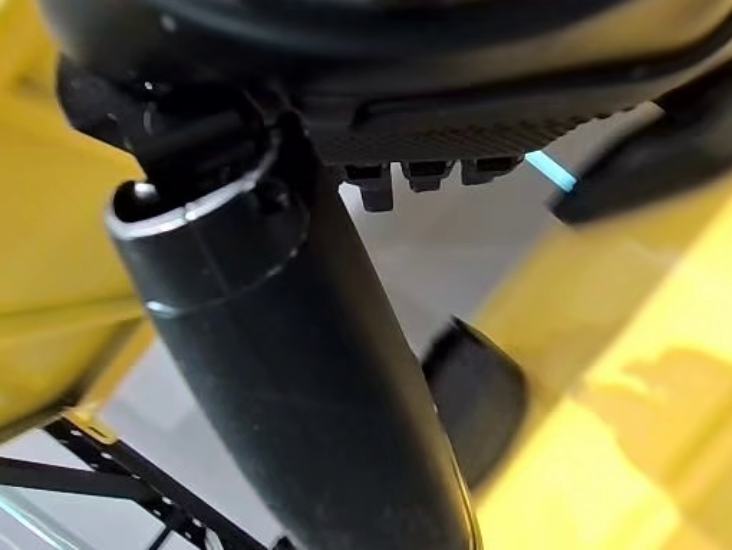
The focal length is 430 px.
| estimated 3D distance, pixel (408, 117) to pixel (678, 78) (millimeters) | 38 |
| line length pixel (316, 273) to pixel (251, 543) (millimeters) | 737 |
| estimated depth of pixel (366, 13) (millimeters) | 46 |
